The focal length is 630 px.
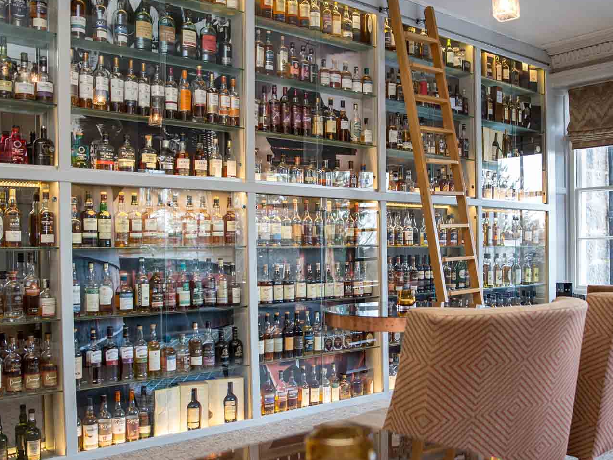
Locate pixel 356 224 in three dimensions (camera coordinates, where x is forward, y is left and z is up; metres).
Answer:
(4.83, -0.39, 0.04)

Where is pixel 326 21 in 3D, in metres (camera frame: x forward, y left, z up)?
(4.77, -0.16, 1.56)

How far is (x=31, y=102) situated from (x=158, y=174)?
77 centimetres

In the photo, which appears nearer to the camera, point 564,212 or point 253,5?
point 253,5

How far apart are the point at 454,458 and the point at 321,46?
3961mm

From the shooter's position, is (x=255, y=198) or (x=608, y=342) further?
(x=255, y=198)

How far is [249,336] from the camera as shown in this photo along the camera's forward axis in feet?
13.8

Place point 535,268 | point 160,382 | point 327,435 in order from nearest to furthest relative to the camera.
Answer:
1. point 327,435
2. point 160,382
3. point 535,268

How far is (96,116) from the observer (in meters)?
3.84

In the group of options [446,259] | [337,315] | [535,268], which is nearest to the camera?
[337,315]

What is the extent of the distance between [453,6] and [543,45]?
151 cm

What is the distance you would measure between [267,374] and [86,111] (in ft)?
6.68

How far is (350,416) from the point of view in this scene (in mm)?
3971

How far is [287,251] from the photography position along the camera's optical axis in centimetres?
450

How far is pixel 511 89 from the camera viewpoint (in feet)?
20.1

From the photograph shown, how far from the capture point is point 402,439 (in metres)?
1.43

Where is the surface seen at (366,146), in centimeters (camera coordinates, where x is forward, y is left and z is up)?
(496, -47, 65)

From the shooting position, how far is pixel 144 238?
391 cm

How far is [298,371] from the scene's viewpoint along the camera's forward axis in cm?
452

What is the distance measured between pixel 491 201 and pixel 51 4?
3.87 m

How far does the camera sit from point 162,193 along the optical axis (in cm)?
398

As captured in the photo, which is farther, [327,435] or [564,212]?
[564,212]

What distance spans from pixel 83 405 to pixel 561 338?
2.79 metres
